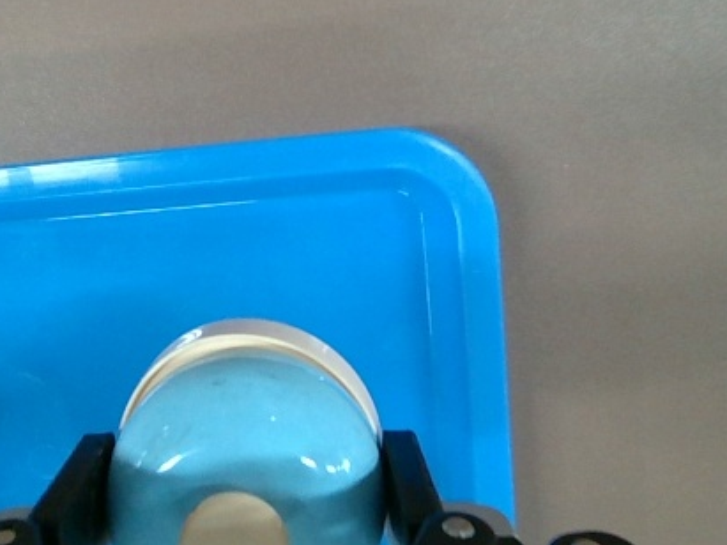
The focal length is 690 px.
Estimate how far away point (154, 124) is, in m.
0.276
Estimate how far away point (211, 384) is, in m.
0.133
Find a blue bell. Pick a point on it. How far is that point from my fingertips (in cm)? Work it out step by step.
Where the fingertips would meet: pixel (247, 460), depth: about 16.4 cm
Blue bell: pixel (248, 487), depth: about 12.4 cm
Ahead = object depth - fingertip depth = 12.4 - 16.4 = -4.0 cm
Right of the fingertips: about 0.3 cm
Down from the fingertips: about -1.0 cm
Total distance = sqrt(ahead^2 + right^2 + down^2) = sqrt((-4.0)^2 + 0.3^2 + (-1.0)^2) = 4.1 cm
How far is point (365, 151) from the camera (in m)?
0.237
